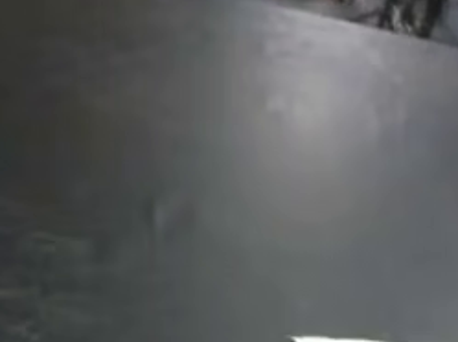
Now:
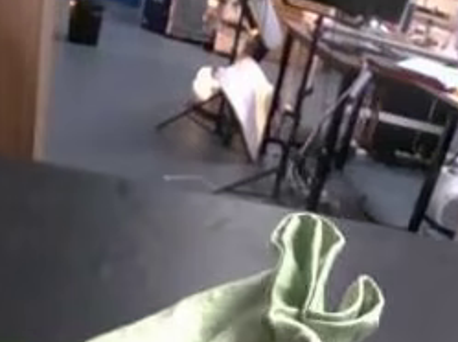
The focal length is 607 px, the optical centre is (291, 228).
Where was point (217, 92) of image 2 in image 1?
out of view
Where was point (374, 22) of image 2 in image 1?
out of view
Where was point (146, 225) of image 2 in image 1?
[398, 80]
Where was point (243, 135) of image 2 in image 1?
out of view
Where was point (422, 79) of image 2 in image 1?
out of view
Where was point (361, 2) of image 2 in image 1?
out of view
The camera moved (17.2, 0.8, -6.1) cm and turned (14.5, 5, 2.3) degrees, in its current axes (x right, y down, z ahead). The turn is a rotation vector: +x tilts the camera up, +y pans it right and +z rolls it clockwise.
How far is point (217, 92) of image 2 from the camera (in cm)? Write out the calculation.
Match in image 1: out of view, so can't triangulate
Depth ~ 370.8 cm
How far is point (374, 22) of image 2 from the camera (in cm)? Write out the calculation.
Match in image 1: out of view, so can't triangulate
Depth ~ 399.5 cm
